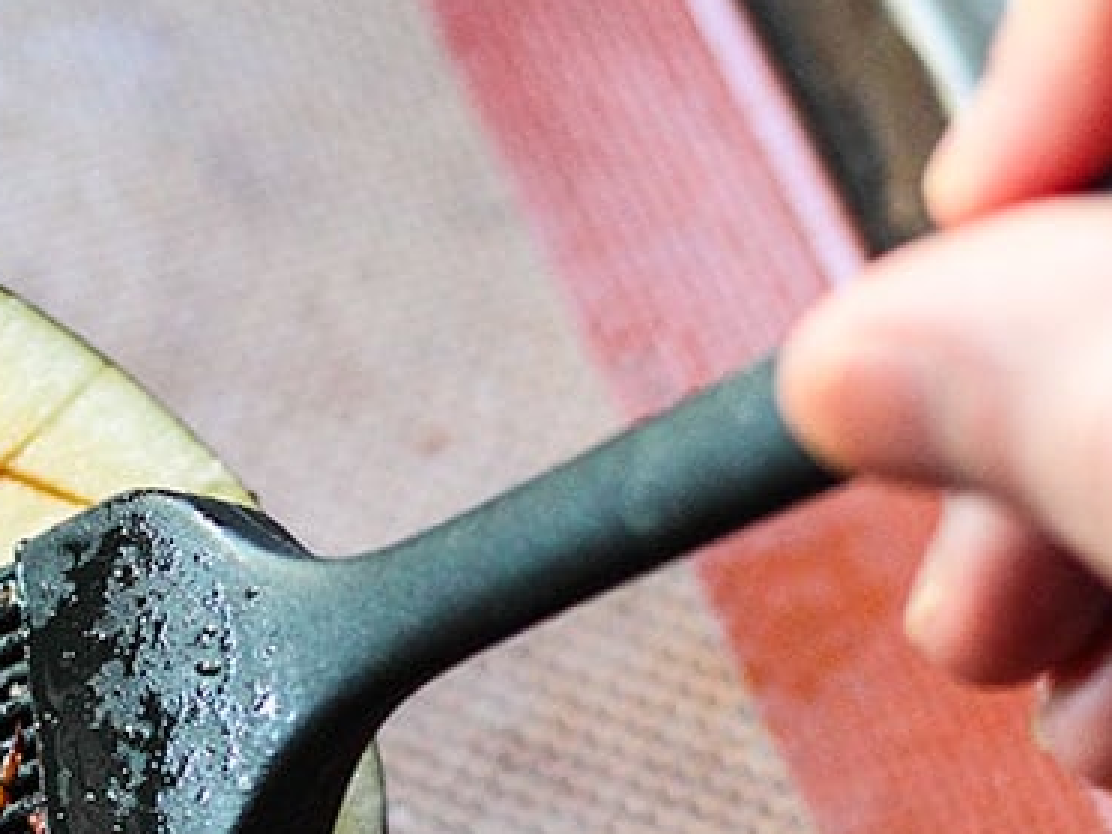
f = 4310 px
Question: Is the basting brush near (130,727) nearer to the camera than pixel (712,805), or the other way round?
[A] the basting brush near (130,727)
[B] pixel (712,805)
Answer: [A] the basting brush near (130,727)

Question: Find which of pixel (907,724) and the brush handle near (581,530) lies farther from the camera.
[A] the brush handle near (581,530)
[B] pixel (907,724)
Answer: [B] pixel (907,724)

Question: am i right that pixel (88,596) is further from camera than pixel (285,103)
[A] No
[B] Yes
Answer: [A] No

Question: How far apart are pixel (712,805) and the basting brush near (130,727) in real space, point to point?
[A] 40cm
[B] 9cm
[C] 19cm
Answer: [B] 9cm

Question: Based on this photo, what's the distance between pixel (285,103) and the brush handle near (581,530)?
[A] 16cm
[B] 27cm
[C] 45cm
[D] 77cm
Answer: [A] 16cm

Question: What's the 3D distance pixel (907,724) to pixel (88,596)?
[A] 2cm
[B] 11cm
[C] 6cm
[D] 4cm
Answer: [B] 11cm

